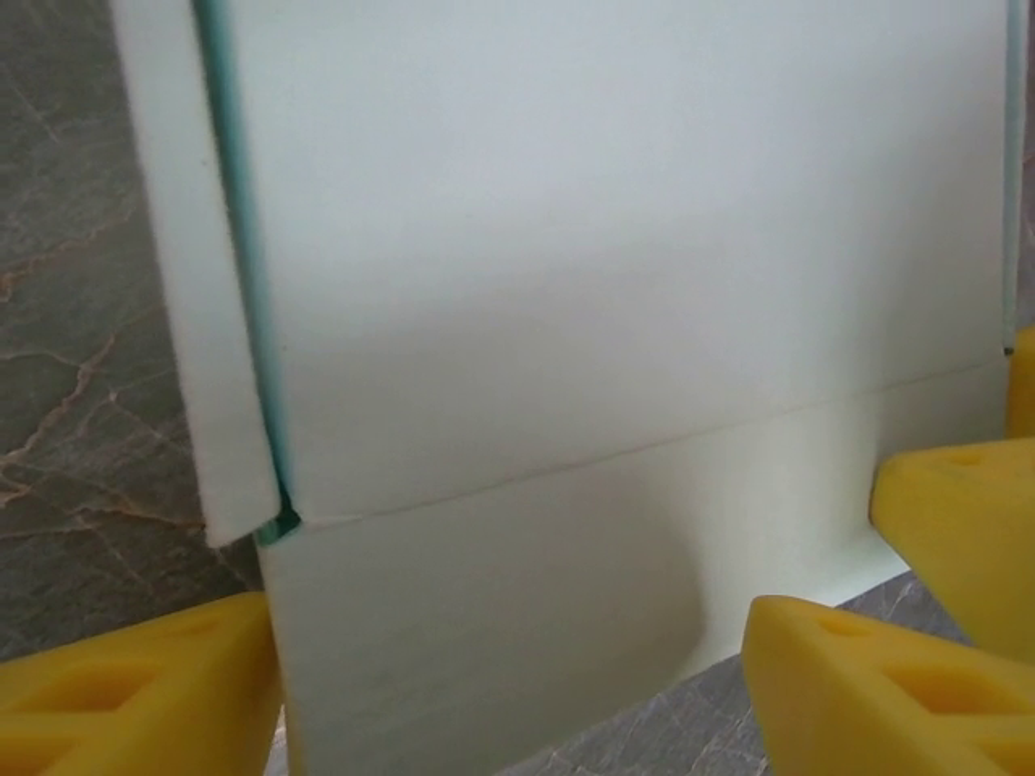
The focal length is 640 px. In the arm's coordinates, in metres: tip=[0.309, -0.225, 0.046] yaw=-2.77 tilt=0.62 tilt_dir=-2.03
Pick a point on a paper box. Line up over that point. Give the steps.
Paper box: pixel (615, 291)
Where the gripper would land: (517, 624)
Gap right in the image ≈ 0.012 m
Gap up in the image ≈ 0.048 m
Image right, in the arm's axes = (cos(yaw), sin(yaw)) = (cos(-2.77), sin(-2.77)) = (-0.932, -0.363)
Image up, in the arm's axes = (-sin(yaw), cos(yaw)) = (0.363, -0.932)
Move = gap right × image right + gap up × image up = 0.012 × (-0.932, -0.363) + 0.048 × (0.363, -0.932) = (0.006, -0.049) m
New position = tip + move = (0.309, -0.225) + (0.006, -0.049) = (0.315, -0.274) m
Distance to move = √(0.006² + (-0.049)²) = 0.049 m
Already lined up (within 0.02 m)? 0.049 ≥ 0.02, so no
